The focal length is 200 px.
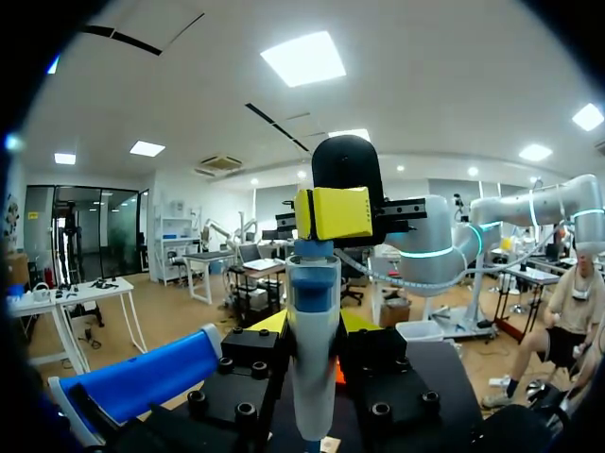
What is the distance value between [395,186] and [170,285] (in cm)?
589.3

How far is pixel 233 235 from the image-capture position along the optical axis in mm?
2743

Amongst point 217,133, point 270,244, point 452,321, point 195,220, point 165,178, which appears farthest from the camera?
point 270,244

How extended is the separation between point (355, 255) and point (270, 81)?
273.7cm

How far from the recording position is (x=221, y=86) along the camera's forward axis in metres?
1.484

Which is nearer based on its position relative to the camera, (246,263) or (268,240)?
(246,263)

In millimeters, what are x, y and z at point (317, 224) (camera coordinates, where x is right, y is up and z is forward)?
(2, 5, 77)

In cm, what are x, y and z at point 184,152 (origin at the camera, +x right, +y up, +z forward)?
(-237.0, 156.2, 296.0)

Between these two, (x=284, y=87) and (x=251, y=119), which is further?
(x=251, y=119)

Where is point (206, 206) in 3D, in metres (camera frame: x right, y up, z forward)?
(-2.852, 0.808, 4.871)

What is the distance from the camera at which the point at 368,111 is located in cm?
211.7

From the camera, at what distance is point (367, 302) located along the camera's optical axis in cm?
295.3

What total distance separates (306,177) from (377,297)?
394.4 centimetres

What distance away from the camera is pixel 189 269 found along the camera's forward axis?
2937mm

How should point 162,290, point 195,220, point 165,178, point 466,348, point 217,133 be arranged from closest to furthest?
point 466,348 → point 217,133 → point 162,290 → point 165,178 → point 195,220

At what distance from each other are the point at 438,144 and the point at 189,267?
4.776 m

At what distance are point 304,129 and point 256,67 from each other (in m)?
1.428

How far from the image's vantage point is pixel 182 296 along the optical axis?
2898 mm

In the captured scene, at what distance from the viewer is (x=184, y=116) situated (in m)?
1.867

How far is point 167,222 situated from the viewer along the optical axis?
12.434 ft

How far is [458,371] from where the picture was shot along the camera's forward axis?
0.373 m

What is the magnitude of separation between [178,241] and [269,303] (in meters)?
2.961

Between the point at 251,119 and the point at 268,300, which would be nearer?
the point at 251,119
